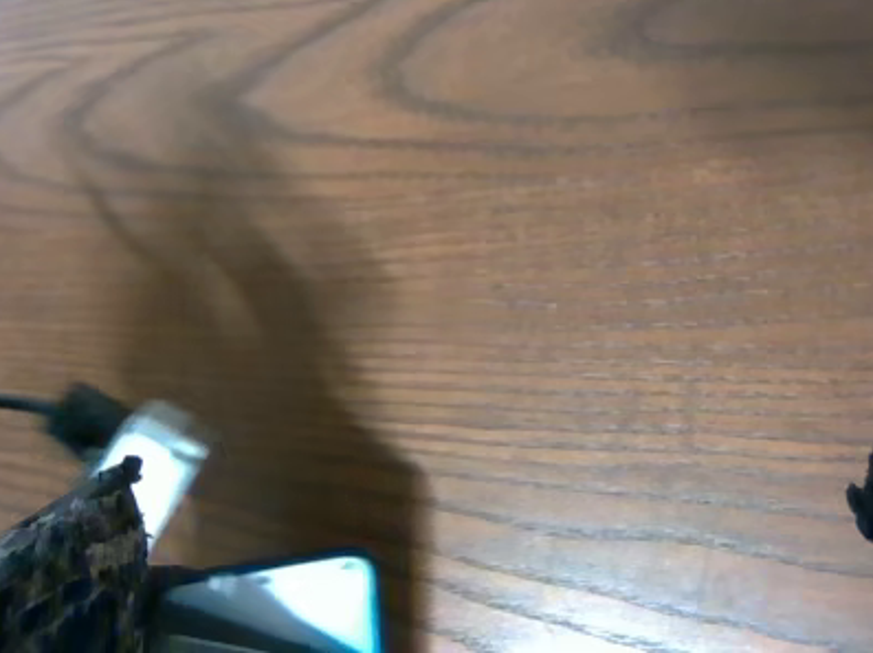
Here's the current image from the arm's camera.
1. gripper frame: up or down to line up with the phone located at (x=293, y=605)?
Down
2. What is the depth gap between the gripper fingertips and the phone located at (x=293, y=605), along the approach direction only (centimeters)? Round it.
Around 11 cm
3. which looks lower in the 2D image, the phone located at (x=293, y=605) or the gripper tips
The phone located at (x=293, y=605)
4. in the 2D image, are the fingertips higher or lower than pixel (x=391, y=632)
Higher
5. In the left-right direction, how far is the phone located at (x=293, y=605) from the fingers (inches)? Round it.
Left by 3 in
